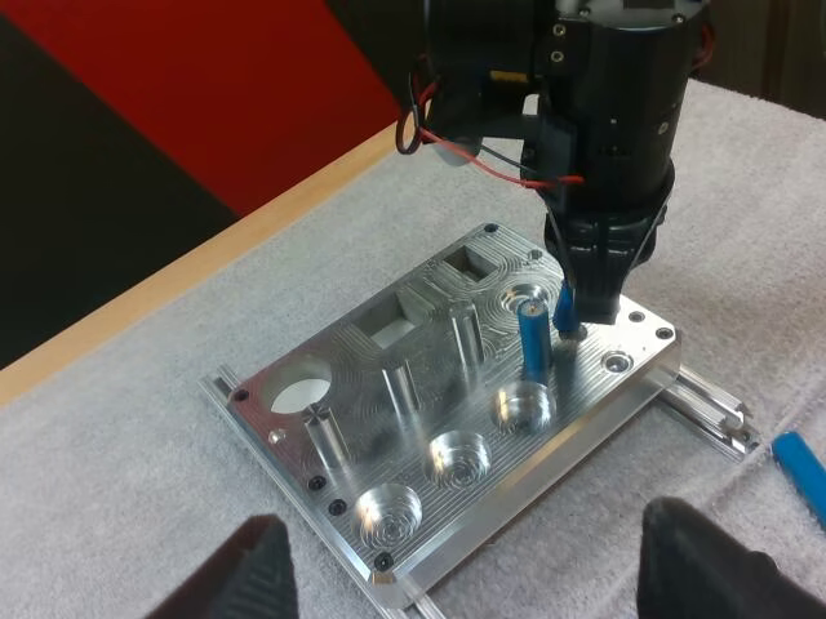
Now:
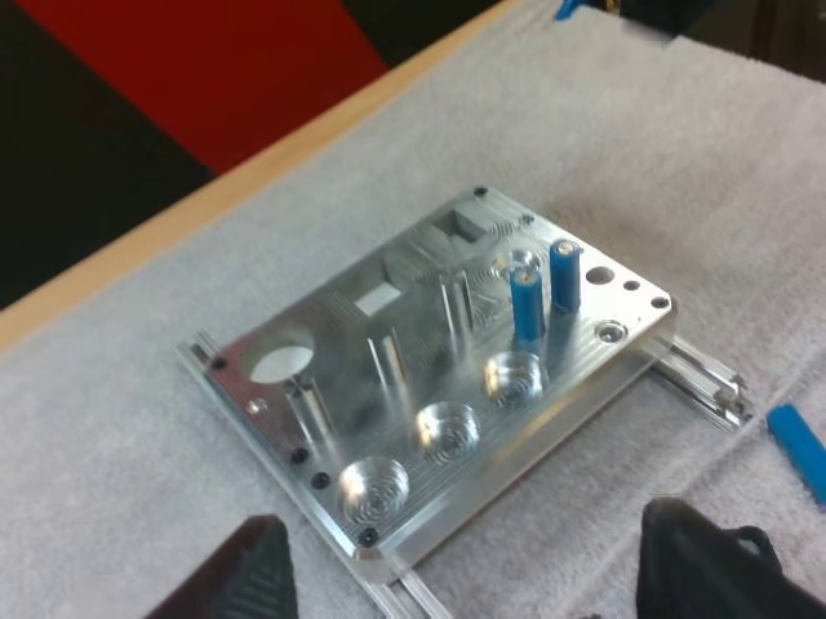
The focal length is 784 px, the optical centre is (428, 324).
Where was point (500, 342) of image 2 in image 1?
[509, 372]
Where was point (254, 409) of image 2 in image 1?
[275, 439]
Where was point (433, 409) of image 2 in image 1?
[445, 438]
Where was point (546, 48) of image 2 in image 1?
hidden
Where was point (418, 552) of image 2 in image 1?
[432, 577]
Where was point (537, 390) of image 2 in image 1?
[546, 418]
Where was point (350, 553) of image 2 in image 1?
[366, 578]
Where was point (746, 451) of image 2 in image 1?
[753, 479]
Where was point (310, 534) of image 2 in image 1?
[328, 561]
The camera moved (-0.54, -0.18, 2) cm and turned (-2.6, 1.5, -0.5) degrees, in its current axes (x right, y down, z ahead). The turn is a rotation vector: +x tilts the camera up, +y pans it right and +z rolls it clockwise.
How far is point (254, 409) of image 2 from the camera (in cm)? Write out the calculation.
Match in image 1: (275, 439)
Lens distortion: small
Without the rotation = (275, 439) rotated by (2.6, -1.5, 0.5) degrees = (254, 402)
Shift in y = 402 − 409 = -7 px, too small to triangulate
Depth by eye ≈ 47.2 cm
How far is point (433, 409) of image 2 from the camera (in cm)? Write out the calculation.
Match in image 1: (445, 438)
Lens distortion: small
Without the rotation = (445, 438) rotated by (2.6, -1.5, 0.5) degrees = (424, 402)
Shift in x = 424 − 433 = -9 px, too small to triangulate
Depth by eye ≈ 45.2 cm
